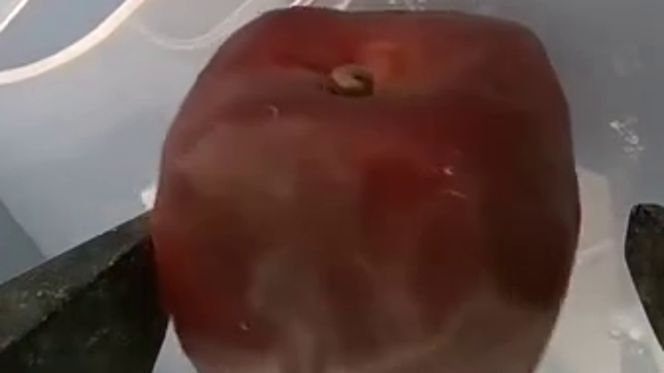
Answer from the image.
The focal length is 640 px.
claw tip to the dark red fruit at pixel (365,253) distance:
3.1 centimeters
